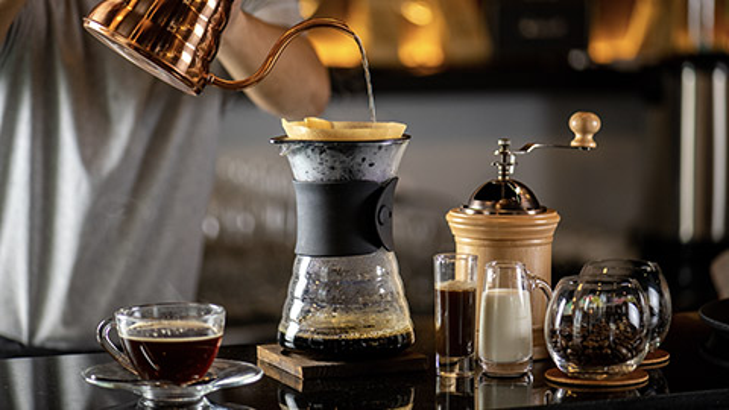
I'd like the distance from the camera to the manual coffee grinder at (x=515, y=219). Measure in cm. about 147cm
Checking: how far is point (x=176, y=52) from my camera right now? Measure in cm. about 138cm
Would you say point (x=5, y=164) or the pour-over coffee dripper at (x=345, y=249) is farther from the camera? point (x=5, y=164)
Work out how far the wooden coaster at (x=337, y=366) is from the camera's viewpoint. Measure in cm. about 144cm
Determine the distance from the pour-over coffee dripper at (x=345, y=249) to the wooden coaster at (x=337, y=366). Measure in cm. about 10cm
Measure how far the manual coffee grinder at (x=515, y=219) and point (x=73, y=78) are from each other. Measure in cm. about 67cm
Checking: how far is the paper coffee filter at (x=342, y=129) from my camera right now? Measure in cm. about 144cm
How far do you reckon point (x=176, y=52) is from the paper coffee filter at (x=342, y=129)? Measure in cm. about 16cm
